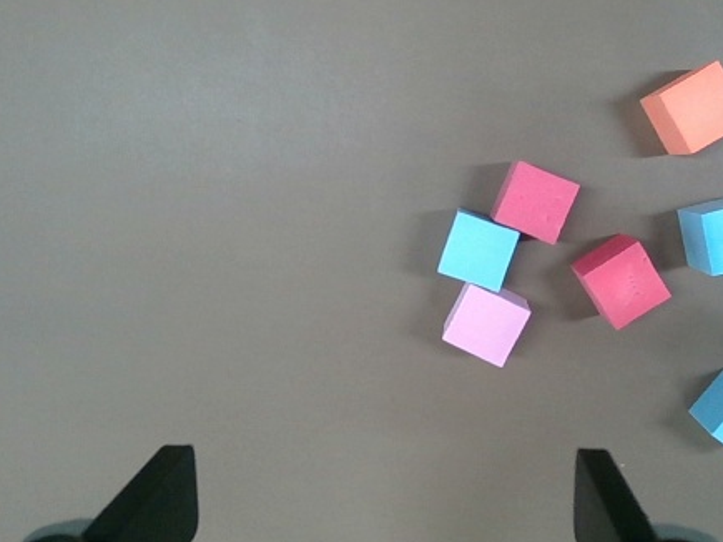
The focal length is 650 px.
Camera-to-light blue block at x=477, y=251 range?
59.1 cm

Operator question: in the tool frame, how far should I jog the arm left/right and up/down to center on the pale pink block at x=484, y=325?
6.4 cm to the right, then 5.4 cm down

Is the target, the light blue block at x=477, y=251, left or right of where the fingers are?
right

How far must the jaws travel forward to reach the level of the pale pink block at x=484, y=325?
43.5 cm

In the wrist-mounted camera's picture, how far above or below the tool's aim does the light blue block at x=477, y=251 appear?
1.5 cm up

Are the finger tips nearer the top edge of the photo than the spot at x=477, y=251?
no

